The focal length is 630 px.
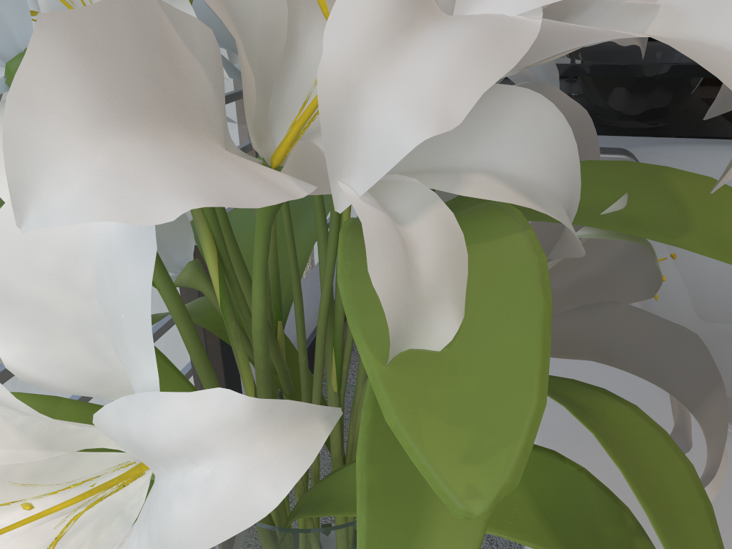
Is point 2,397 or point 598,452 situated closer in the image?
point 2,397

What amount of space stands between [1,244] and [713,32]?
0.21m

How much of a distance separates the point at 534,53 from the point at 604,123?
344cm

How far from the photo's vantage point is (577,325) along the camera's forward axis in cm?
32

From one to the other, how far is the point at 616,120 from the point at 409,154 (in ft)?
11.4

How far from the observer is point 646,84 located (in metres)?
3.23

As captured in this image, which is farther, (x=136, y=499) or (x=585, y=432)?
(x=585, y=432)

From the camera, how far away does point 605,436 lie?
0.82ft

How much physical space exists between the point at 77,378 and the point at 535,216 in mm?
184

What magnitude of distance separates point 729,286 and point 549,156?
6.99 ft

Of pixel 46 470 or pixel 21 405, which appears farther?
pixel 46 470

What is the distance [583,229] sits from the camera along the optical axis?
0.82ft

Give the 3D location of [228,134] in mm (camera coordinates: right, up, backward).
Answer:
(-42, 41, -195)

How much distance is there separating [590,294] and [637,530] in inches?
4.5

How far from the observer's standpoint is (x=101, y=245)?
0.19 metres

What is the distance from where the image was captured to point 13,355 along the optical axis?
0.70ft

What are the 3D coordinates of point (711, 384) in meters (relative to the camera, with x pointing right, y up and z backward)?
(0.15, -0.05, -0.27)

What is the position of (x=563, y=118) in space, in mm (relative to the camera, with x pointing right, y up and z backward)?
(66, 50, -212)

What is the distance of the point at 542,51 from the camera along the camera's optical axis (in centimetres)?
20

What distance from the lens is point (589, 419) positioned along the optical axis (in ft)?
0.85

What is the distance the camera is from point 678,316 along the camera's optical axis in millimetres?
1935

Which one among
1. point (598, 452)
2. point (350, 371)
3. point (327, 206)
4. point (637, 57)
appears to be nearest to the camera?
point (327, 206)

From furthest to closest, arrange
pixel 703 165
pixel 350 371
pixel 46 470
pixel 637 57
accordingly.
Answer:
pixel 637 57 > pixel 703 165 > pixel 350 371 > pixel 46 470
